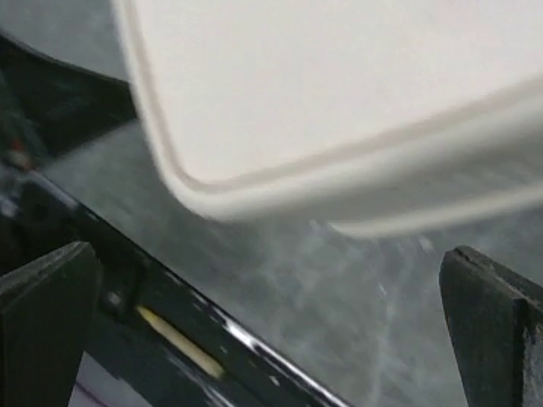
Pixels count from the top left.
Of the point at (243, 385) and the point at (455, 279), which sits deeper in the scene?
I'd go with the point at (243, 385).
Tell me the distance from the camera to the point at (219, 336). Round it.
Its depth is about 0.50 m.
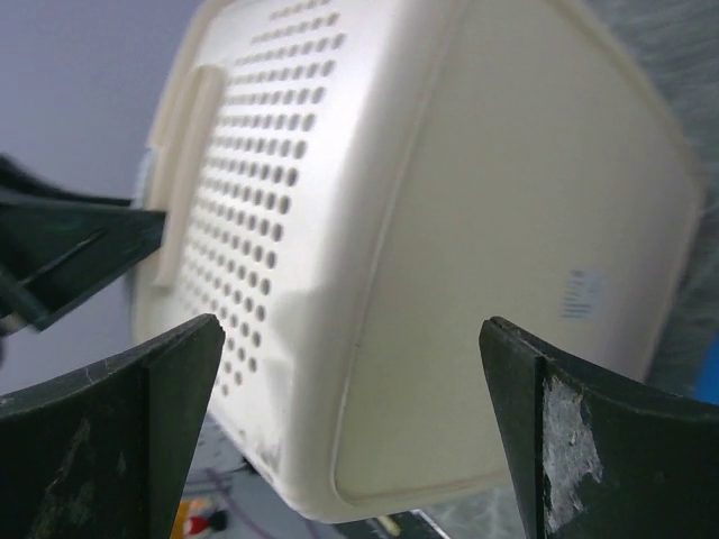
Of the point at (375, 293) and the point at (243, 473), which sits deeper in the scene?
I'd go with the point at (243, 473).
Tell me the distance from the camera to the point at (279, 261). Round it.
Its depth is about 0.16 m.
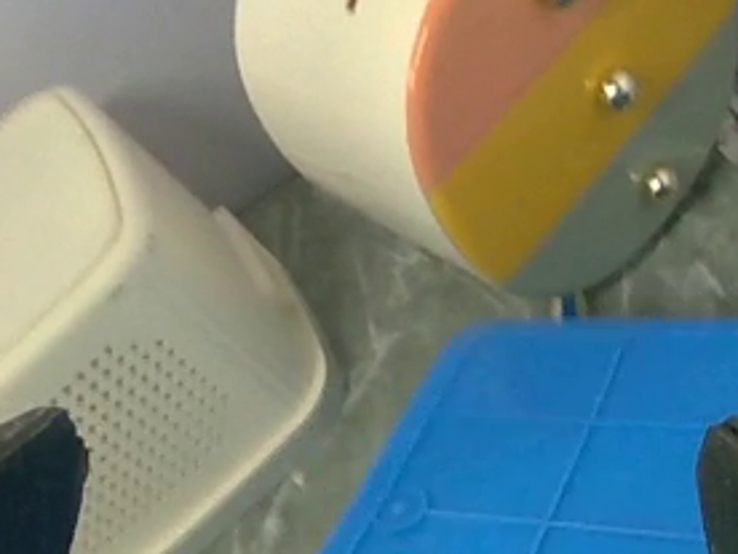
Tell me the distance from the camera to the point at (4, 354). Round it.
Its depth is about 0.57 m.
